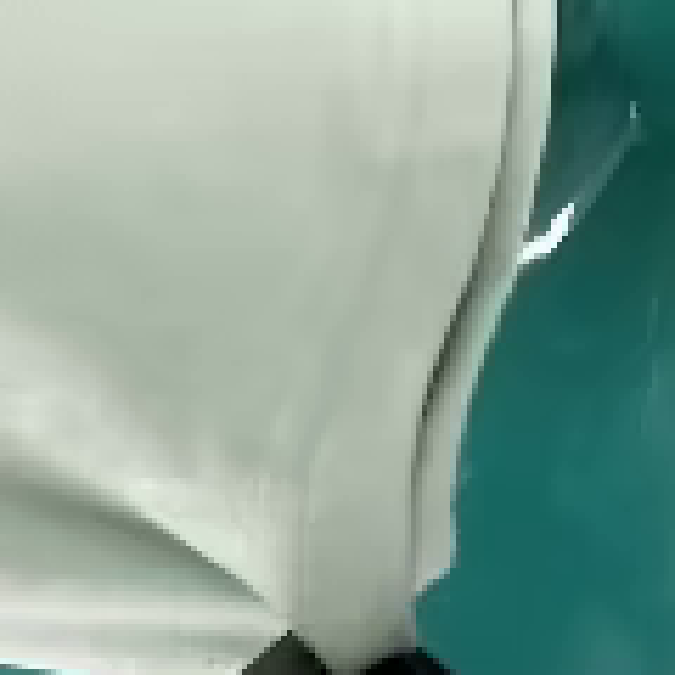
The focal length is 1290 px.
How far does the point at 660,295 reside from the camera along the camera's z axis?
248 millimetres

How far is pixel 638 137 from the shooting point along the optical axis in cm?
23.6

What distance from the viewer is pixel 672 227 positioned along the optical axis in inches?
9.50

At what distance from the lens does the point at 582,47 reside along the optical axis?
0.23m

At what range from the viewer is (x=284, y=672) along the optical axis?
0.14 m

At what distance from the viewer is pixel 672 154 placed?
0.773ft

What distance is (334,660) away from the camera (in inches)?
5.78
